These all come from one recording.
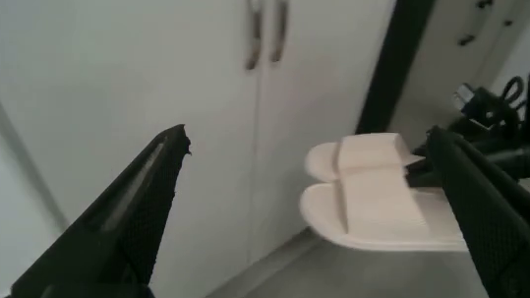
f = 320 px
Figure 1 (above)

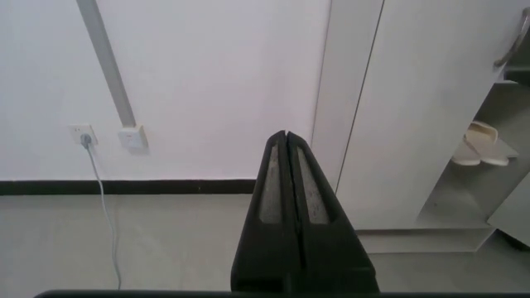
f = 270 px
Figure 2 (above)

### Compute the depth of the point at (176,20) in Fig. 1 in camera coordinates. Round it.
21 cm

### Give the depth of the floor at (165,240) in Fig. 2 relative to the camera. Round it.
73 cm

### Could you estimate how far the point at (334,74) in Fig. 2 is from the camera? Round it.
53 cm

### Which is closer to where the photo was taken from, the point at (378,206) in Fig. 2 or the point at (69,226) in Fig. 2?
the point at (378,206) in Fig. 2

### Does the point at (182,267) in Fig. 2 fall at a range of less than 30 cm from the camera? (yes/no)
no

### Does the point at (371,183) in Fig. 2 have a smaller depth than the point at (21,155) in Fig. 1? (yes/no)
no

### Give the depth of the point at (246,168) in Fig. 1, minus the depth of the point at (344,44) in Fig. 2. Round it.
-12 cm

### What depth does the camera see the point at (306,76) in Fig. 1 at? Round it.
33 cm

